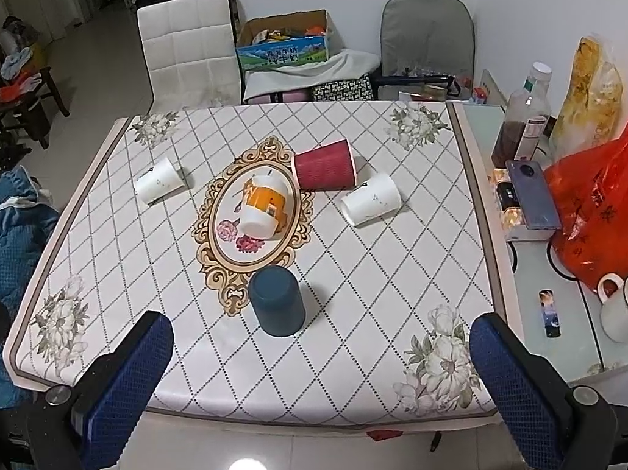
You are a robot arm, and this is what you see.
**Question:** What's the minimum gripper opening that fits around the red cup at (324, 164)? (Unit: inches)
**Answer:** 4.1in

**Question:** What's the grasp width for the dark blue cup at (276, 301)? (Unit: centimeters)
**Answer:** 6.7cm

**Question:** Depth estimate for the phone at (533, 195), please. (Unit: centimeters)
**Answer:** 58.8cm

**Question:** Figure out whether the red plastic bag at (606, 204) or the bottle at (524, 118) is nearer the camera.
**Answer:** The red plastic bag

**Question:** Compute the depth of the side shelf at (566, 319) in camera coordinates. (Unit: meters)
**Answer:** 0.514m

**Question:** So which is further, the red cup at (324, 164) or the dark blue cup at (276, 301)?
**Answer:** The red cup

